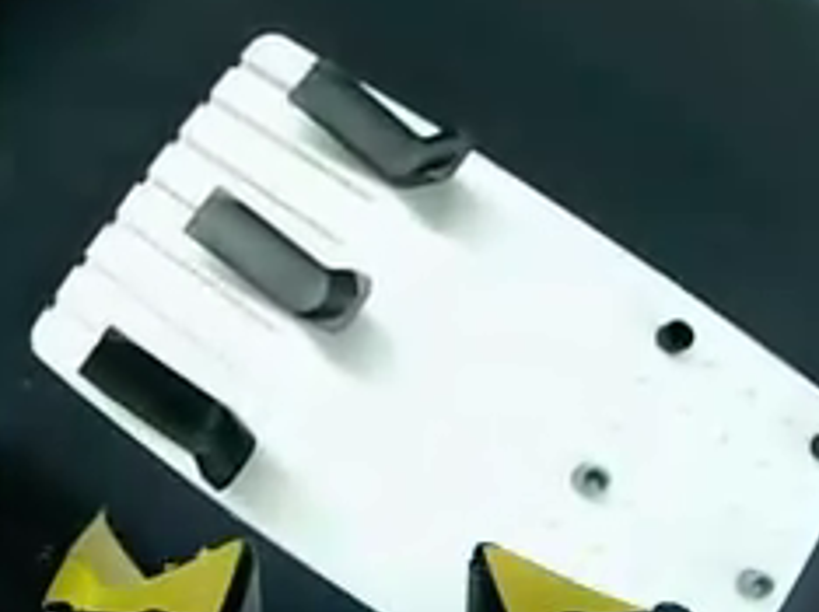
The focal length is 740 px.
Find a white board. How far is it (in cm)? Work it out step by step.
Position in the image: (502, 400)
Edges: (332, 582), (575, 218)
Size in the image = √((575 − 332)² + (582 − 218)²) = 438 px
Physical size ≈ 15.8 cm
Depth = focal length × physical size / size in the image = 740 × 15.8 / 438 = 26.7 cm
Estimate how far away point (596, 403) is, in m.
0.251
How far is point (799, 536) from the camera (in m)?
0.236
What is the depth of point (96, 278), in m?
0.268
